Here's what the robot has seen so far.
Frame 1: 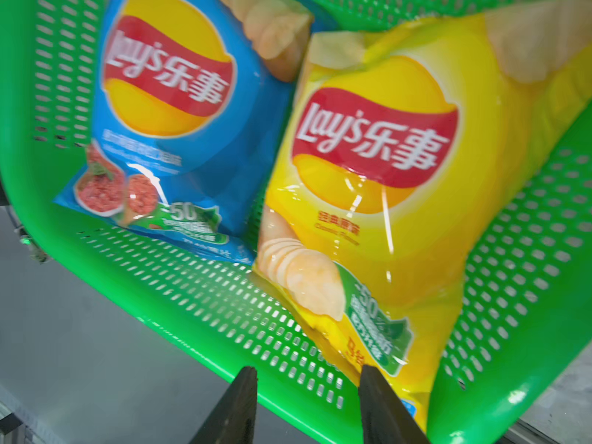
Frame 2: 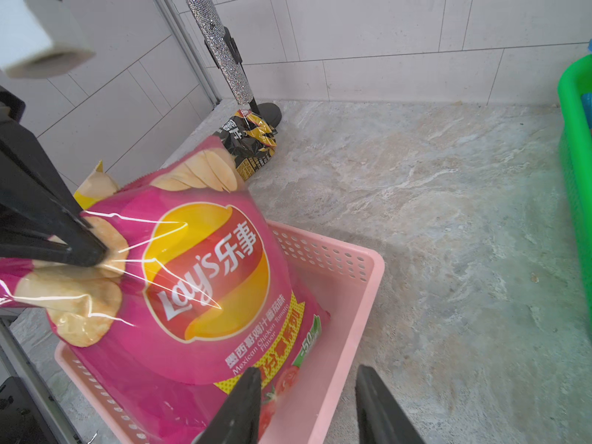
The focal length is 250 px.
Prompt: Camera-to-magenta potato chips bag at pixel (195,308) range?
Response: approximately 16.9 cm

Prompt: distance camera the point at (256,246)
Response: approximately 19.3 cm

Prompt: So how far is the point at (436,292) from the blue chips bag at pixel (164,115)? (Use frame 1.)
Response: approximately 18.5 cm

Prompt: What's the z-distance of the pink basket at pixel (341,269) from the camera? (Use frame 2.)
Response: approximately 31.8 cm

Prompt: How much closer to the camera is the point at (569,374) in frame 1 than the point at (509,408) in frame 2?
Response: 3.8 cm

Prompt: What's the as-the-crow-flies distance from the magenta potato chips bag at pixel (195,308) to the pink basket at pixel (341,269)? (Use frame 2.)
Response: approximately 19.6 cm

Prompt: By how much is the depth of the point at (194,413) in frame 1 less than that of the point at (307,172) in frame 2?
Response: 17.5 cm

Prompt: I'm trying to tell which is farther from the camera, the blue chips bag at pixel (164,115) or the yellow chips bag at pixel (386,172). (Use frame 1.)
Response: the blue chips bag

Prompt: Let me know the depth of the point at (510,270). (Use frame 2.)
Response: approximately 27.6 cm

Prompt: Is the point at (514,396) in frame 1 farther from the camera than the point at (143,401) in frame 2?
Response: no

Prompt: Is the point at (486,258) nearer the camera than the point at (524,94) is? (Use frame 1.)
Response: no

